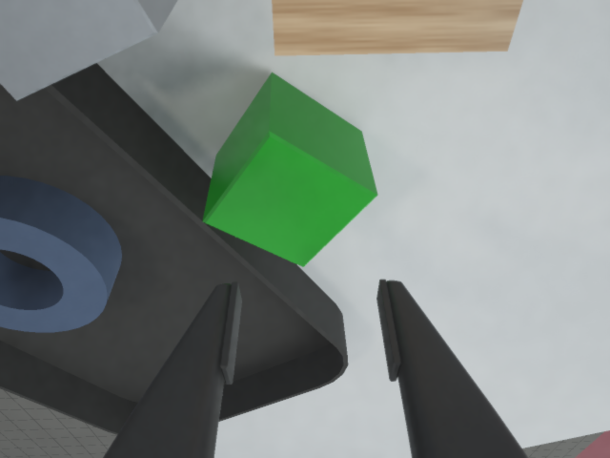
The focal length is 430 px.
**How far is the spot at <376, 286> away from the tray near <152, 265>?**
roughly 4 inches

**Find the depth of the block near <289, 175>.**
roughly 4 inches

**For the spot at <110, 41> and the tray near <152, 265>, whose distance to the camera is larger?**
the tray near <152, 265>

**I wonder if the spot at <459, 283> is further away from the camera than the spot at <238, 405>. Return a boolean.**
false

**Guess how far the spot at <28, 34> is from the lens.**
roughly 3 inches

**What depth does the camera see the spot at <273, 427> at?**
roughly 11 inches

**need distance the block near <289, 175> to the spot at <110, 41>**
roughly 2 inches

